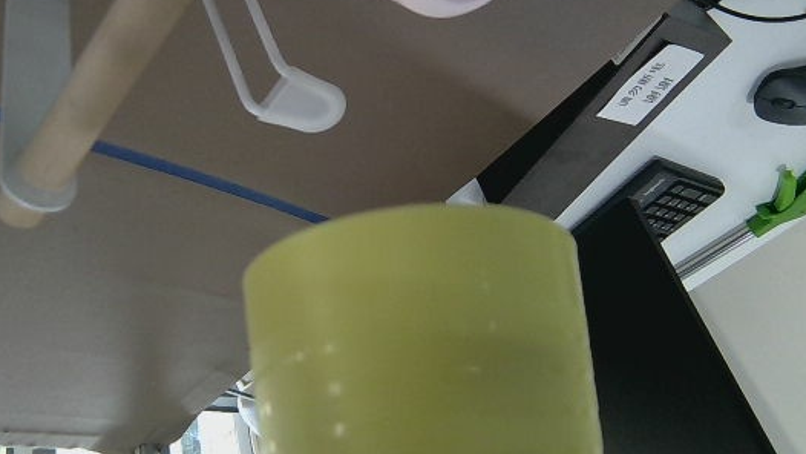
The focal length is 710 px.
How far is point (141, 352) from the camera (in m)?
0.597
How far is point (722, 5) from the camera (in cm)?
61.7
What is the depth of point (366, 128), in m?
0.462
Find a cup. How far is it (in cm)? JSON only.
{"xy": [419, 332], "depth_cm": 12.9}
